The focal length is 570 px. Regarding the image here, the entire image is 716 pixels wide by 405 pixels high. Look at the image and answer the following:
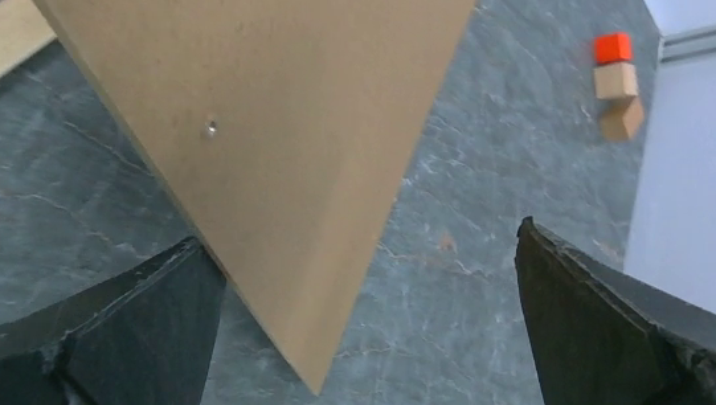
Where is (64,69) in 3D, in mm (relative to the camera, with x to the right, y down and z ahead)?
(-114, -52, 222)

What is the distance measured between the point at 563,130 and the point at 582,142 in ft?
0.125

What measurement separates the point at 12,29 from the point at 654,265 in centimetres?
58.7

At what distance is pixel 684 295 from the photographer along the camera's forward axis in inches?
21.55

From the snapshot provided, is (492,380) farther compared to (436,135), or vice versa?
(492,380)

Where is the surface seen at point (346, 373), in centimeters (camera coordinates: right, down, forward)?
(-0.6, 9.1, 31.2)

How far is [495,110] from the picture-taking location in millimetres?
422

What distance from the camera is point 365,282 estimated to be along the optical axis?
32.5cm

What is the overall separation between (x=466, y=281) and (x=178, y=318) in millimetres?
298

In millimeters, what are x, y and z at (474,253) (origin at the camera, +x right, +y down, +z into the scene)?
(81, 35, 396)

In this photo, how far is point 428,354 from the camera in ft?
1.175

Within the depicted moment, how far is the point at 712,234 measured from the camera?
0.562m

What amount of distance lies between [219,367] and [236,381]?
0.012 meters

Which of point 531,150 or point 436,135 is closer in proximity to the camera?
point 436,135

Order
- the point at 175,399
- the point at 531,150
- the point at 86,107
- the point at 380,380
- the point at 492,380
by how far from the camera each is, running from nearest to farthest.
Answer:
the point at 175,399 → the point at 86,107 → the point at 380,380 → the point at 492,380 → the point at 531,150

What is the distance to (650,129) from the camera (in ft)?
2.218

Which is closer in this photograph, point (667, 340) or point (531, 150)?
point (667, 340)

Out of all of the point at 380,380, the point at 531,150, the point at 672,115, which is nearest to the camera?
the point at 380,380

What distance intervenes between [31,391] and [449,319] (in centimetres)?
32.6

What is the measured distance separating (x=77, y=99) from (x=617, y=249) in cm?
50.2

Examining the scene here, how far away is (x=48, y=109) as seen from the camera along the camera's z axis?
0.217 metres

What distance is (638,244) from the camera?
598mm

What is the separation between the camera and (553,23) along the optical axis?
0.492 metres
